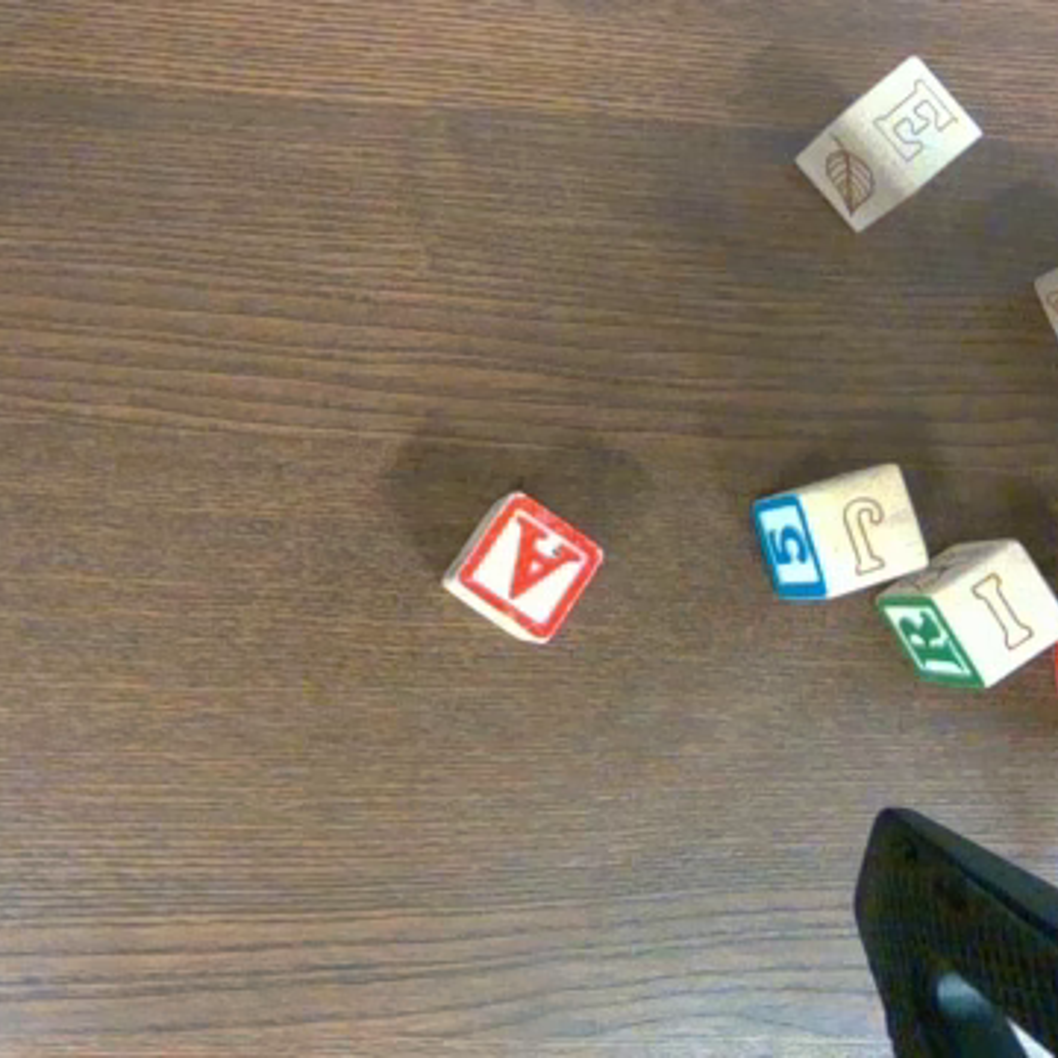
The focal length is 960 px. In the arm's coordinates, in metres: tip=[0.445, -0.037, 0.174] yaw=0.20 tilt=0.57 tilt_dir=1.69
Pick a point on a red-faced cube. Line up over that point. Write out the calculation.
Red-faced cube: pixel (524, 568)
Going straight down, the gripper lands at: (358, 720)
Offset right in the picture: about 0.042 m
Offset up in the picture: about 0.042 m
Picture right, in the arm's axes = (cos(yaw), sin(yaw)) = (cos(0.20), sin(0.20)) = (0.980, 0.199)
Picture up, in the arm's axes = (-sin(yaw), cos(yaw)) = (-0.199, 0.980)
Move = offset right * picture right + offset up * picture up = 0.042 * (0.980, 0.199) + 0.042 * (-0.199, 0.980) = (0.033, 0.050) m
Target = tip + move = (0.445, -0.037) + (0.033, 0.050) = (0.478, 0.013) m
Distance to move = sqrt(0.033^2 + 0.050^2) = 0.060 m
Lined up to begin with (within 0.02 m)? 0.060 >= 0.02, so no
